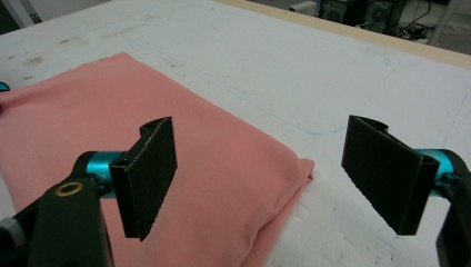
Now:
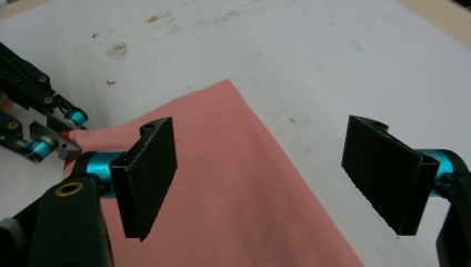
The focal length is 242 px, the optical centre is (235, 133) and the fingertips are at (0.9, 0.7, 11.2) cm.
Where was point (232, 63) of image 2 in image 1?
[129, 50]
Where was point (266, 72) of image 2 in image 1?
[153, 49]
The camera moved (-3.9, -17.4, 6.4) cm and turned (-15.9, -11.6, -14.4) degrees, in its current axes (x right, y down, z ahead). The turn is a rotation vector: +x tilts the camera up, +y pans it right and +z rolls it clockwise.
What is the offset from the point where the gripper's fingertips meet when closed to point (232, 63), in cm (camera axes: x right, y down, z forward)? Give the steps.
In image 1: (129, 50)
Lens distortion: small
With the camera's turn undone = (129, 50) rotated by (15.9, 11.6, 14.4) degrees = (206, -48)
Shift in y = -48 - 63 = -111 px
Pixels from centre = -48 - 133 = -181 px
Depth = (focal length * move down - pixels from centre * move ahead) / shift = (242 * (-17.4) - (-181) * 6.4) / (-111) = (-4210.8 - (-1158.4)) / (-111) = -3052.4 / (-111) = 27.5 cm
Right of the camera = (x - centre x) * depth / focal length = (232 - 235) * 27.5 / 242 = -0.3 cm
Down from the camera = (y - centre y) * depth / focal length = (63 - 133) * 27.5 / 242 = -8.0 cm
From the fingertips = (right, down, depth) - fingertips = (-0.3, -8.0, 27.5) - (0.9, 0.7, 11.2) = (-1.2, -8.7, 16.3) cm
Between the fingers? no
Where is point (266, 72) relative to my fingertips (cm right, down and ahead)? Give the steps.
In image 1: (153, 49)
Lens distortion: small
With the camera's turn undone = (153, 49) rotated by (15.9, 11.6, 14.4) degrees = (231, -45)
Shift in y = -45 - 72 = -117 px
Pixels from centre = -45 - 133 = -178 px
Depth = (focal length * move down - pixels from centre * move ahead) / shift = (242 * (-17.4) - (-178) * 6.4) / (-117) = (-4210.8 - (-1139.2)) / (-117) = -3071.6 / (-117) = 26.3 cm
Right of the camera = (x - centre x) * depth / focal length = (266 - 235) * 26.3 / 242 = 3.4 cm
Down from the camera = (y - centre y) * depth / focal length = (72 - 133) * 26.3 / 242 = -6.6 cm
From the fingertips = (right, down, depth) - fingertips = (3.4, -6.6, 26.3) - (0.9, 0.7, 11.2) = (2.5, -7.3, 15.1) cm
Between the fingers? no
